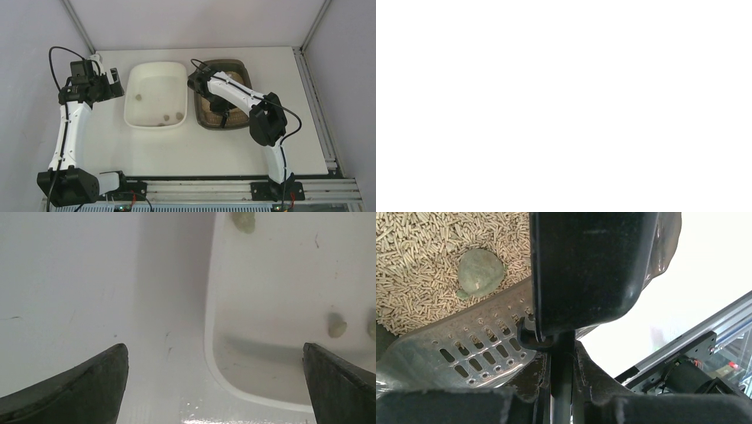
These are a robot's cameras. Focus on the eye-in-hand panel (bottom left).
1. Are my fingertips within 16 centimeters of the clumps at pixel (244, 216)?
No.
